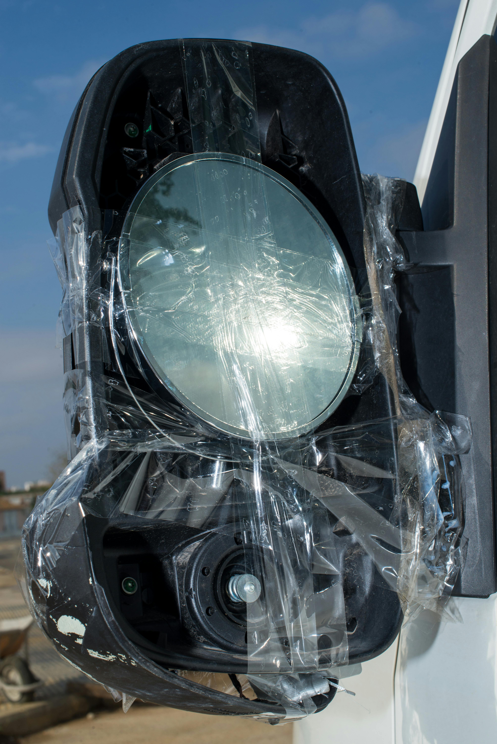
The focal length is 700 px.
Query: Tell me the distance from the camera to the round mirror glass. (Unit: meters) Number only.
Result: 0.382
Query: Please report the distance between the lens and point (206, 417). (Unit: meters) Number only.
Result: 0.361
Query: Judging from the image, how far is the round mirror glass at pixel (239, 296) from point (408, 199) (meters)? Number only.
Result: 0.170
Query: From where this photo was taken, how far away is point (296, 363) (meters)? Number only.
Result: 0.394
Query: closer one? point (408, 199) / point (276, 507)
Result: point (276, 507)
